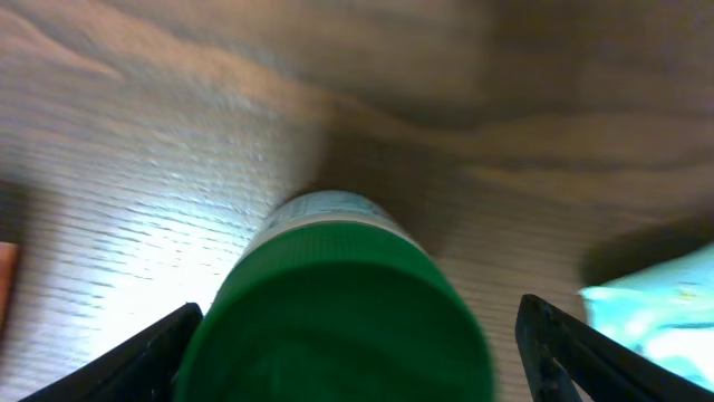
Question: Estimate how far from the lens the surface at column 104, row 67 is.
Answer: approximately 13.5 cm

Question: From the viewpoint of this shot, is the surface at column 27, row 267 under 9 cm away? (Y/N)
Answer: N

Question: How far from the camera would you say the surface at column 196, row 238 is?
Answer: approximately 14.8 cm

